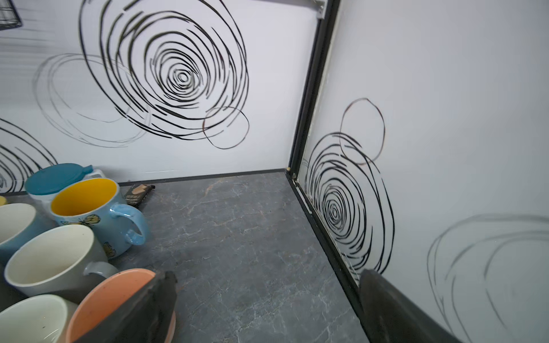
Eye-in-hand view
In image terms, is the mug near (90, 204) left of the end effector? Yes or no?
yes
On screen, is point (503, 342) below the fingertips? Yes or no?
Yes.
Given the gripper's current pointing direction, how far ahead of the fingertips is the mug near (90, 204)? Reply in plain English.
The remaining forward travel before the fingers are even with the mug near (90, 204) is 8.4 in.
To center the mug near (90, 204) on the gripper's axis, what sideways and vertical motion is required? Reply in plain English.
To center the mug near (90, 204) on the tool axis, the gripper moves 11.9 in to the left and 4.3 in down.
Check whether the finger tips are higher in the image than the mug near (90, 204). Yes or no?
No.
